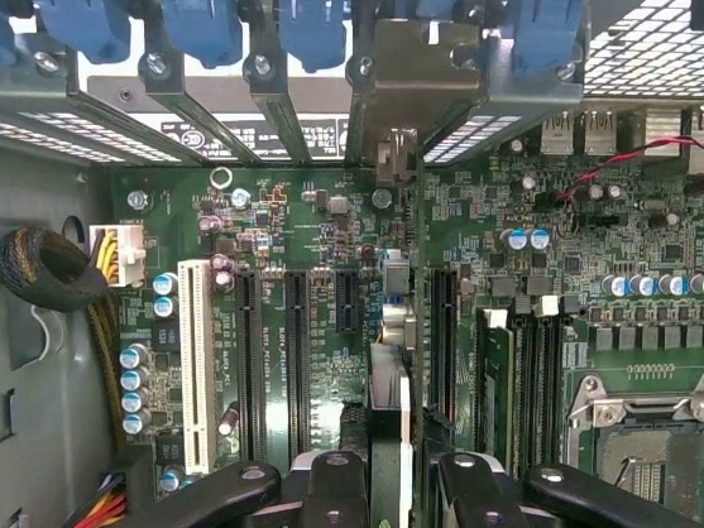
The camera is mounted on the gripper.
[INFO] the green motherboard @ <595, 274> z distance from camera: 21.3 centimeters
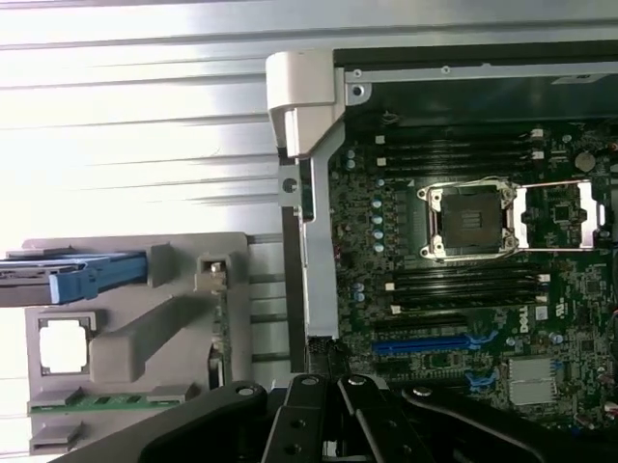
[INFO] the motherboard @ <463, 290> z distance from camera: 36.4 centimeters
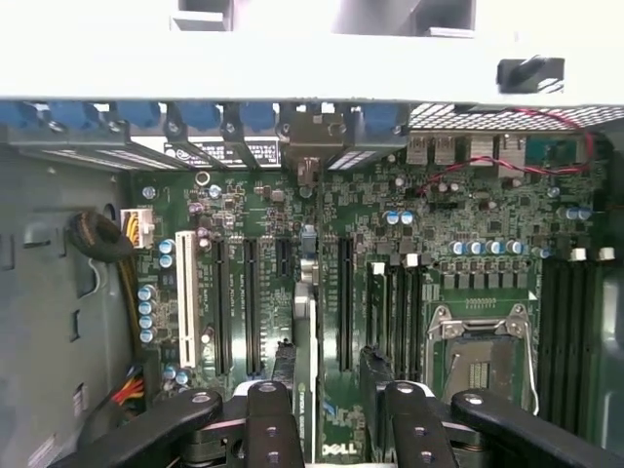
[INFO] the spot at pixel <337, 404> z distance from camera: 26.4 centimeters
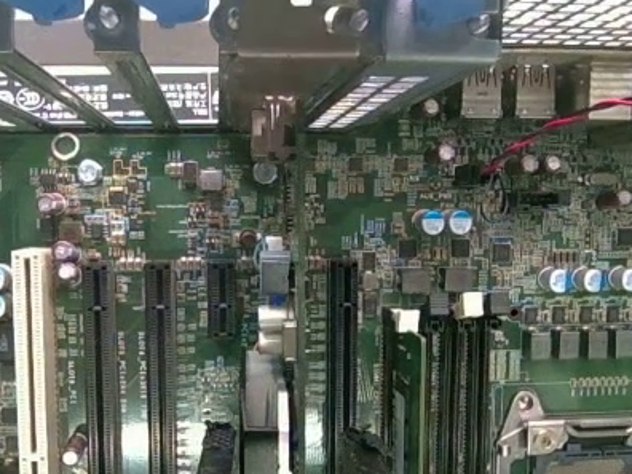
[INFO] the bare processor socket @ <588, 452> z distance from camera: 23.4 centimeters
